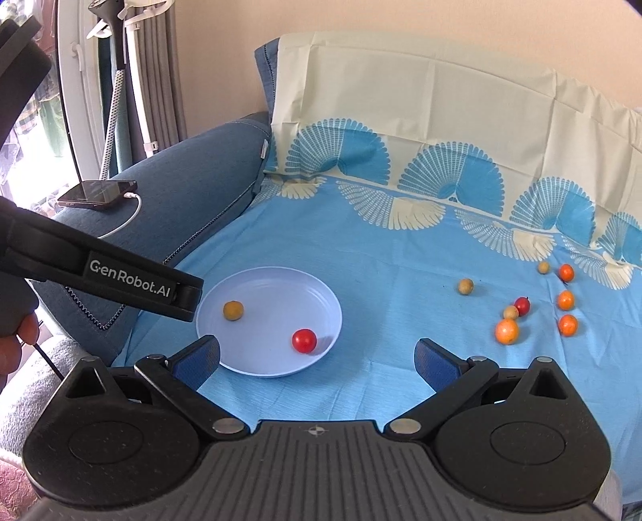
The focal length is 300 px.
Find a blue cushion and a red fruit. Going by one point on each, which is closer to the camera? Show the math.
Blue cushion: at (195, 187), depth ≈ 49.6 cm
Red fruit: at (304, 340), depth ≈ 35.4 cm
Compare the depths: 35.4 < 49.6
Closer: red fruit
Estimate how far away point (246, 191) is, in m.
0.666
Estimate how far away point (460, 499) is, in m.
0.034
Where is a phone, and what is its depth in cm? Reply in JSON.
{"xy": [90, 194], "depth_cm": 36.1}
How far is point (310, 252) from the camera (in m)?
0.528
